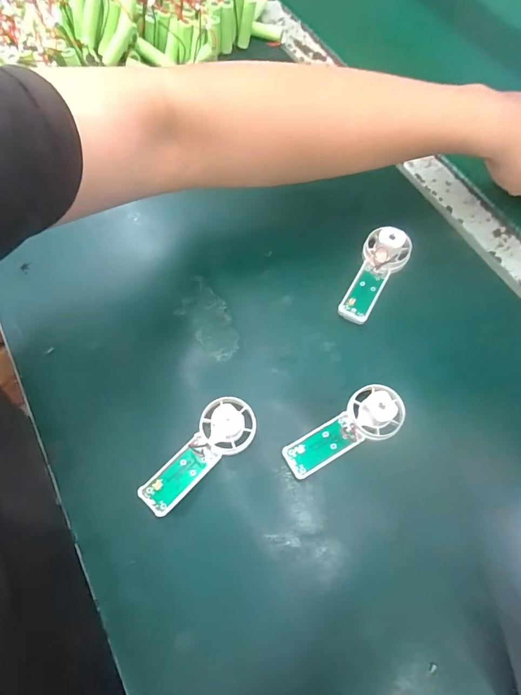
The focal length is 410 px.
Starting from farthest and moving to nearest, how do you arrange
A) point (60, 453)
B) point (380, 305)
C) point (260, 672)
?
point (380, 305) > point (60, 453) > point (260, 672)

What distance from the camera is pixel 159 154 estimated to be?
273mm

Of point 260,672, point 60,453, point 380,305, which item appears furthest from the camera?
point 380,305

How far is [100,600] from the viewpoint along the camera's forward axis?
0.265 m

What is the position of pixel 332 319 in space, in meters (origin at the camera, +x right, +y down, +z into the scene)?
(0.060, -0.024, 0.339)

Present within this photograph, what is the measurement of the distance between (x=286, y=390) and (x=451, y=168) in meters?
0.295

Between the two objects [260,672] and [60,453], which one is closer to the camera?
[260,672]

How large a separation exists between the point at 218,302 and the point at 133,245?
0.344ft

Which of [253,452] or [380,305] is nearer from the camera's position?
[253,452]

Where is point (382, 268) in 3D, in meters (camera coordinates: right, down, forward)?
(0.104, -0.068, 0.349)

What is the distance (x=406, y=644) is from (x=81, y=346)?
0.315 m

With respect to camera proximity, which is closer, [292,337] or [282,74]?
[282,74]

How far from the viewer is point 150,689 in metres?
0.251

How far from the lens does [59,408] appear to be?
0.318 metres

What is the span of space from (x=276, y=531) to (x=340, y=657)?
0.082 metres

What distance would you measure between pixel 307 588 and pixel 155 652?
0.104 meters

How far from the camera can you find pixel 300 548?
10.94 inches

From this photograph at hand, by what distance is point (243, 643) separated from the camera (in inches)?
10.44

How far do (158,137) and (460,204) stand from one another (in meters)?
0.289

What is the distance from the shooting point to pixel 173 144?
0.269 metres

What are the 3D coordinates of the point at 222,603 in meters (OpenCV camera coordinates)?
(-0.025, 0.171, 0.273)

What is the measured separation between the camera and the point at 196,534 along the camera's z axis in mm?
285

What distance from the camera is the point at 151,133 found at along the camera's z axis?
0.859 ft
